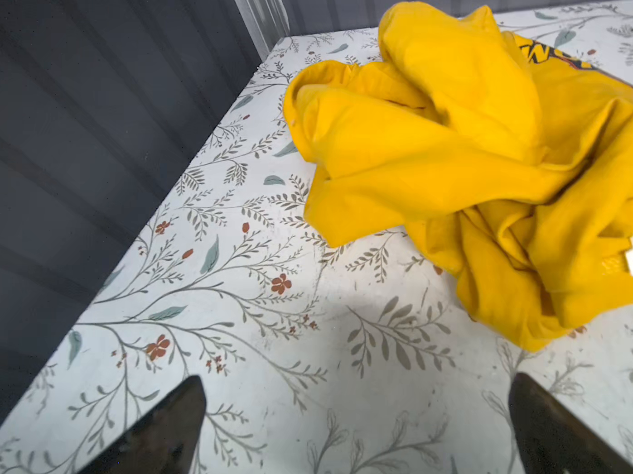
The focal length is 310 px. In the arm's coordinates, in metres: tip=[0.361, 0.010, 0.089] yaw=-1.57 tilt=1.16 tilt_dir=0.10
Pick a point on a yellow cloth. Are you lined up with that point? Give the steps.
Yellow cloth: pixel (480, 141)
Spot straight below the gripper: (387, 427)
Error right in the picture ≈ 0.065 m
Error up in the picture ≈ 0.101 m
Picture right, in the arm's axes = (cos(yaw), sin(yaw)) = (cos(-1.57), sin(-1.57)) = (0.001, -1.000)
Picture up, in the arm's axes = (-sin(yaw), cos(yaw)) = (1.000, 0.001)
Move = error right × picture right + error up × picture up = 0.065 × (0.001, -1.000) + 0.101 × (1.000, 0.001) = (0.101, -0.065) m
Target = tip + move = (0.361, 0.010) + (0.101, -0.065) = (0.462, -0.055) m
Length of the move = √(0.101² + (-0.065)²) = 0.120 m
Lined up (within 0.02 m)? 0.120 ≥ 0.02, so no
